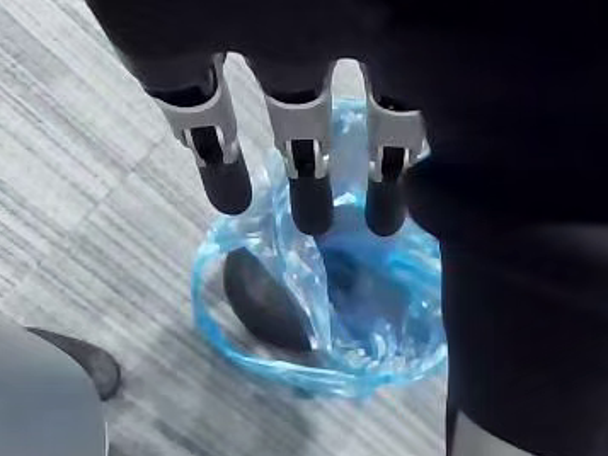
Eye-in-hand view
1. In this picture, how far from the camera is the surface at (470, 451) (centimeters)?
6.4cm
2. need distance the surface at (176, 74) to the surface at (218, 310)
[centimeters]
51.0cm
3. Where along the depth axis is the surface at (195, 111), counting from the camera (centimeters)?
14.8cm
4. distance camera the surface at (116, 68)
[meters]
0.620m
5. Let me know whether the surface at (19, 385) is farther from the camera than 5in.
yes
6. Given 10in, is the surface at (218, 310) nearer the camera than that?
no
